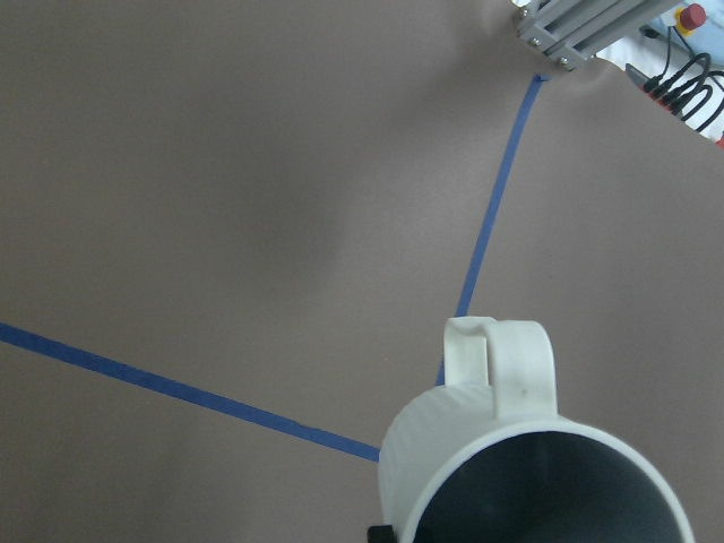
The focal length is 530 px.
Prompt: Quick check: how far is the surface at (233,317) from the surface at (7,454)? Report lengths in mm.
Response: The distance is about 153 mm.

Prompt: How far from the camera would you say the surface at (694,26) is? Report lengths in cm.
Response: Somewhere near 63.5 cm.

